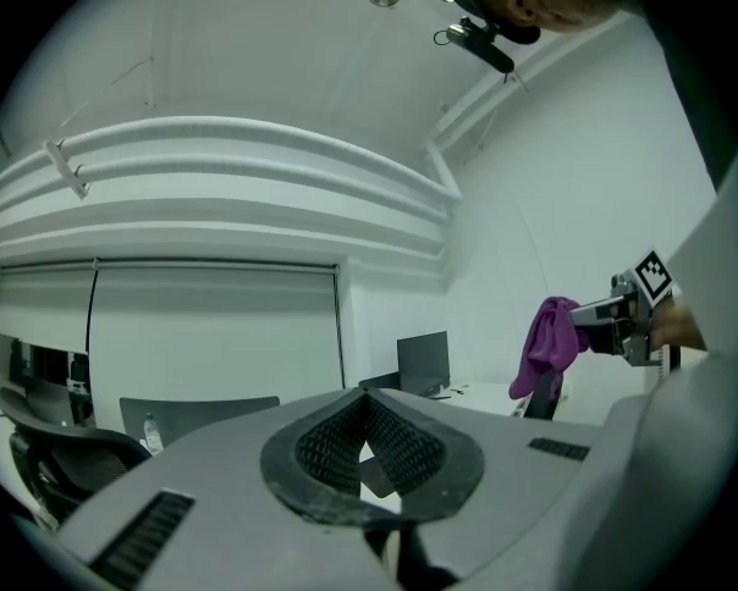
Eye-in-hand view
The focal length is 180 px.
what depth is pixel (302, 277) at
1.22 m
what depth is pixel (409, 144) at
1.73 m
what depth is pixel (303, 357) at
1.09 m
